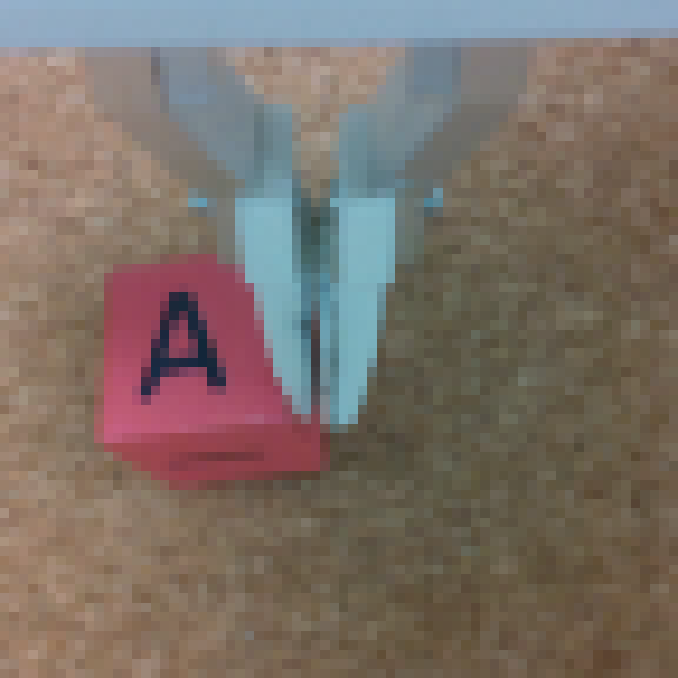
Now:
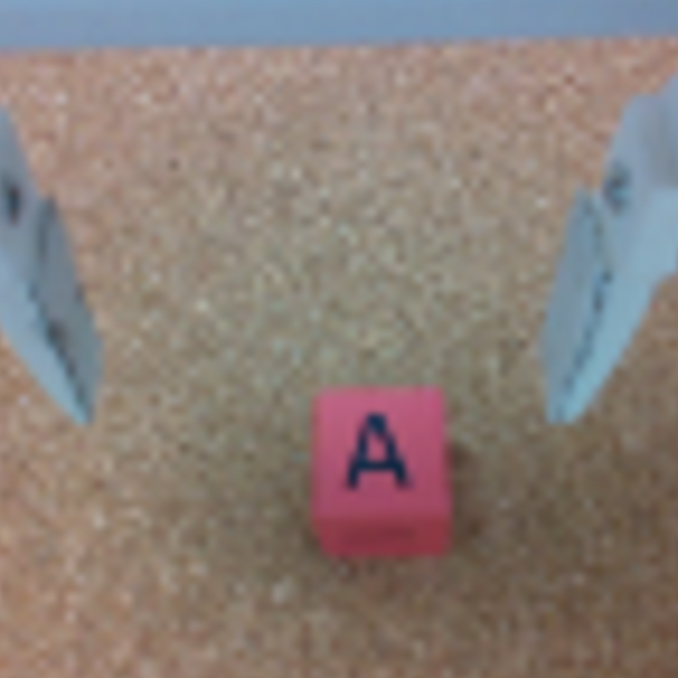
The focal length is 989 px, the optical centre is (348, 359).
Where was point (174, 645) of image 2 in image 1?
out of view
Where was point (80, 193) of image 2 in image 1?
out of view
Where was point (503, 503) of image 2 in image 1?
hidden
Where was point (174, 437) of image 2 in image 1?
out of view
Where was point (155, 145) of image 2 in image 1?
out of view
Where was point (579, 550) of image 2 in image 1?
[308, 489]
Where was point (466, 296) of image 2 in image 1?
hidden
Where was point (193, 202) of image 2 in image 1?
out of view
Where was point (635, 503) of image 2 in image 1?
[390, 427]
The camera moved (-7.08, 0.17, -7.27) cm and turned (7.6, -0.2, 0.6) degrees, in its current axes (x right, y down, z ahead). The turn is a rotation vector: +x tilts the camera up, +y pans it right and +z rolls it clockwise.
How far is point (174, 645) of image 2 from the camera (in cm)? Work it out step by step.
Match in image 1: out of view, so can't triangulate
Estimated depth ≈ 27.3 cm
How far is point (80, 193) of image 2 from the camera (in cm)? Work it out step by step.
Match in image 1: out of view, so can't triangulate
Estimated depth ≈ 35.1 cm
